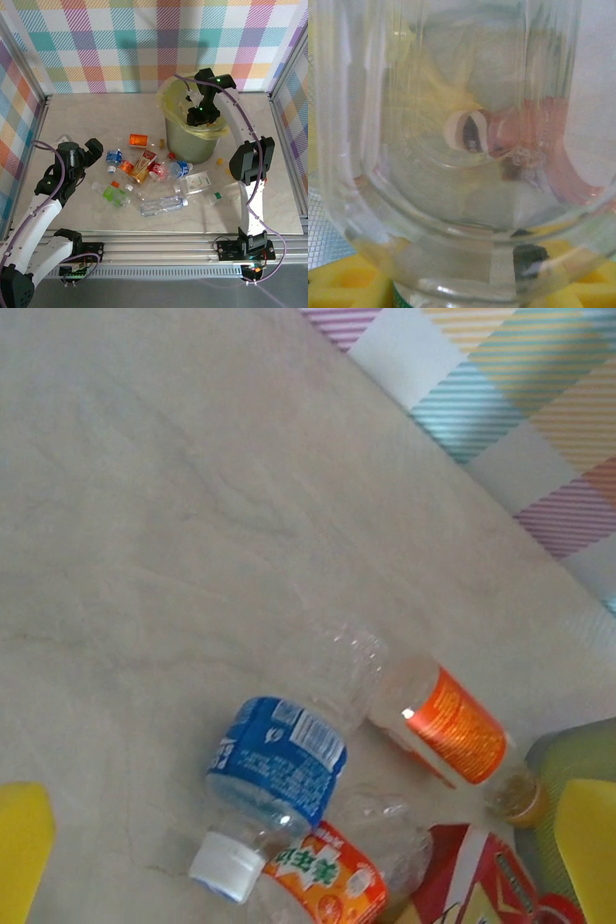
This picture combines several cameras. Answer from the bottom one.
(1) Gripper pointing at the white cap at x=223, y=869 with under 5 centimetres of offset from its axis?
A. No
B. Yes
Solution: A
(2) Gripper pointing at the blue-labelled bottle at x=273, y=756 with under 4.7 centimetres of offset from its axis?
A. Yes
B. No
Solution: B
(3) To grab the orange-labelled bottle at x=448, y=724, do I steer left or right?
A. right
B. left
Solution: A
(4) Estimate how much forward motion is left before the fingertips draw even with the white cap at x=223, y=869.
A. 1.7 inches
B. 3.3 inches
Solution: B
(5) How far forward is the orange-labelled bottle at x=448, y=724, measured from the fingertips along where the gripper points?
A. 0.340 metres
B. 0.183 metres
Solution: B
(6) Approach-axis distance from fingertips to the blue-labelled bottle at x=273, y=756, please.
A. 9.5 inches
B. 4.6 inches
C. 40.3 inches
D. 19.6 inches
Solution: B
